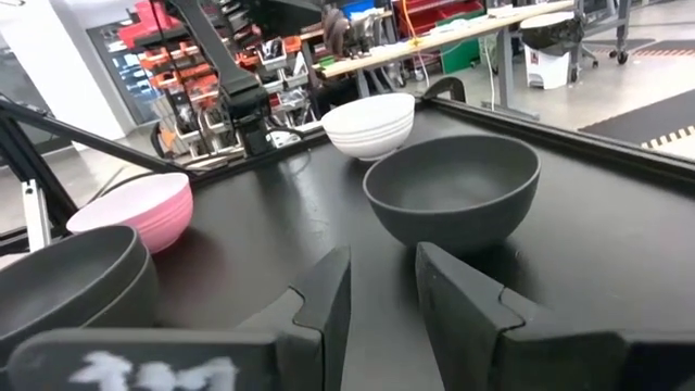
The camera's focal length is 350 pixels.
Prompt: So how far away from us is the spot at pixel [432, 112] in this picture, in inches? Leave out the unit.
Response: 28.3

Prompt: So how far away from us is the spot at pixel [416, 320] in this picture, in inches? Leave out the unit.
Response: 10.7

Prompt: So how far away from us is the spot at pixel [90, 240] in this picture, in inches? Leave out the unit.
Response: 13.3

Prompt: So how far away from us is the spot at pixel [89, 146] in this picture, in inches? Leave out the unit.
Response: 24.5

